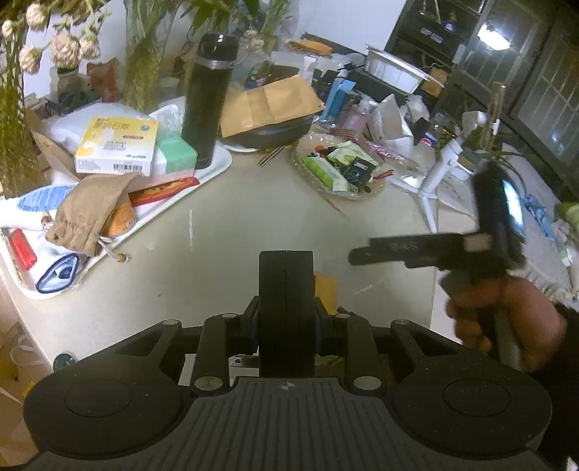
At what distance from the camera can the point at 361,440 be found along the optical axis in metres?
0.041

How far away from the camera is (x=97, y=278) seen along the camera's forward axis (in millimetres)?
272

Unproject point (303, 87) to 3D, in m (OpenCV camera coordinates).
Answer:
(0.034, -0.321, 0.498)

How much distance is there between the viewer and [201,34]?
1.558 feet

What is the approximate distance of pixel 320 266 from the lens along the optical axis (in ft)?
1.316

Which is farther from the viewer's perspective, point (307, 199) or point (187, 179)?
point (307, 199)

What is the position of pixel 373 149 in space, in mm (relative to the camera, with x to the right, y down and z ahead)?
(243, -255, 692)

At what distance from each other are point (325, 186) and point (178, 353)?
18.45 inches

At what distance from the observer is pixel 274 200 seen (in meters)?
0.470

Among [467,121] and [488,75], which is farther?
[488,75]

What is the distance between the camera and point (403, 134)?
0.672 meters

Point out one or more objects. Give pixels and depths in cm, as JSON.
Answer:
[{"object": "black flask", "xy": [210, 98], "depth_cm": 36.8}, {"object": "yellow box", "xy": [117, 145], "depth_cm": 29.2}, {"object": "white tray", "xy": [217, 166], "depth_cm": 46.6}, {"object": "green box", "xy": [177, 151], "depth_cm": 38.1}]

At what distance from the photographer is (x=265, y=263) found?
123 mm

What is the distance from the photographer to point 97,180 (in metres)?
0.267

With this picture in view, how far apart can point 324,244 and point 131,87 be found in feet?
1.443

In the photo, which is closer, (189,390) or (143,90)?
(189,390)

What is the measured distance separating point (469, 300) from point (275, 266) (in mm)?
183

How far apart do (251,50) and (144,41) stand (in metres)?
0.204
